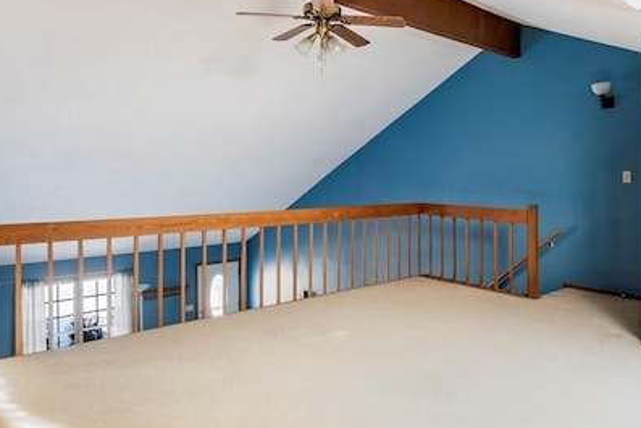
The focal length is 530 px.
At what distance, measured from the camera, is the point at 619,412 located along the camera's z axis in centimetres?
239

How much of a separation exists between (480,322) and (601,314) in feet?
3.55

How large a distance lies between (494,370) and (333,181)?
5728mm

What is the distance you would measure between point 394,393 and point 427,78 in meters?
4.66

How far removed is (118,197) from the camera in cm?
674

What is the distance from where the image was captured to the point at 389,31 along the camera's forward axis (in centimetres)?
523

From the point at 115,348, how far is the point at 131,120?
2733 millimetres

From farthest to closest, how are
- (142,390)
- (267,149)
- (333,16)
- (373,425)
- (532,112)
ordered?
(267,149)
(532,112)
(333,16)
(142,390)
(373,425)

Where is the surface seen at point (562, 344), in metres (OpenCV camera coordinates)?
(1.55, 0.84, 3.29)

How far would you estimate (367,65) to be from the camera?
18.8 ft

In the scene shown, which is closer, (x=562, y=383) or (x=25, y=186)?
(x=562, y=383)

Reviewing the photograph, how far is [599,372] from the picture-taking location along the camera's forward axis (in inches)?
112

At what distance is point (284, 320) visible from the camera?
391cm

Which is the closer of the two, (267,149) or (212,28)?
(212,28)

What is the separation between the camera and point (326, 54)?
408 cm

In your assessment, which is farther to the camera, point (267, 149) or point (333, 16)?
point (267, 149)

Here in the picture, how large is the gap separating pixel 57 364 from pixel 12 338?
657cm

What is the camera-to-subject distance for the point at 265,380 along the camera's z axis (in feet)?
9.32

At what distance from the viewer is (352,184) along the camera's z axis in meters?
8.05

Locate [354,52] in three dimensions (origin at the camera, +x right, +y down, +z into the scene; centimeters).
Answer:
(37, -169, 543)

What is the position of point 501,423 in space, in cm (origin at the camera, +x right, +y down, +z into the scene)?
(80, 92, 230)

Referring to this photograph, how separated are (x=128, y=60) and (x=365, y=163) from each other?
399cm

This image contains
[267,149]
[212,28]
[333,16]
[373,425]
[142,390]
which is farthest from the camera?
[267,149]
